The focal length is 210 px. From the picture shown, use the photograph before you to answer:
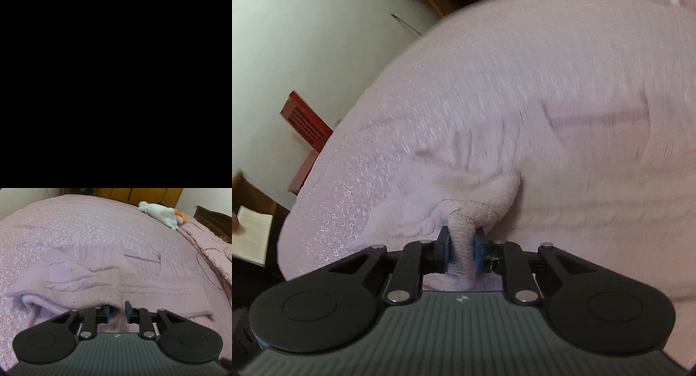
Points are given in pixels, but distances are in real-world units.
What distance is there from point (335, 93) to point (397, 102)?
1471 mm

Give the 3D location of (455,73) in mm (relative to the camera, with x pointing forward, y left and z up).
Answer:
(422, 16, 231)

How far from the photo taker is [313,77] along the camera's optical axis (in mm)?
1307

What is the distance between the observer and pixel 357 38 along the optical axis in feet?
5.075

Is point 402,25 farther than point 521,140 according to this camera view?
Yes

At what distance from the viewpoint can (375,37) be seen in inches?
66.86

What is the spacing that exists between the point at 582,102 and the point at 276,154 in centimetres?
179.6

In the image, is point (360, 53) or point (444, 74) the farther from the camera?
point (360, 53)

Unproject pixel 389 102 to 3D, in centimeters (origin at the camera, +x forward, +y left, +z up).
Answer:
(50.7, 18.6, 20.0)

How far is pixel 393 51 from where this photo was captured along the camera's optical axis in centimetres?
190.1

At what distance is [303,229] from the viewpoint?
0.409 m

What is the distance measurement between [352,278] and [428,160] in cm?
23.6

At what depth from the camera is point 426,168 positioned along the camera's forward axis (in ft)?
0.918

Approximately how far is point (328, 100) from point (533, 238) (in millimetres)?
1874

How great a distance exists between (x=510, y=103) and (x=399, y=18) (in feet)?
8.155

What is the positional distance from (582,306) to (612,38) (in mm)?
439

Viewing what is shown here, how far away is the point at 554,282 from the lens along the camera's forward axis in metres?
0.065

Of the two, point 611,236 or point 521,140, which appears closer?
point 611,236

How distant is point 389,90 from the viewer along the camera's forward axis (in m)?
0.571

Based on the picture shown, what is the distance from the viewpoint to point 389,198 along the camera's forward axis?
11.41 inches

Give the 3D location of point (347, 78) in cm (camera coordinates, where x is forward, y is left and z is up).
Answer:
(155.7, 100.9, 90.9)

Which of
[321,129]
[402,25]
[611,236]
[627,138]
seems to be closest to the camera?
[611,236]

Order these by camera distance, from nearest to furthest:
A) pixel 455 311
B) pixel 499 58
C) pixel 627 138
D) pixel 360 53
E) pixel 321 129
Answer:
pixel 455 311, pixel 627 138, pixel 499 58, pixel 321 129, pixel 360 53
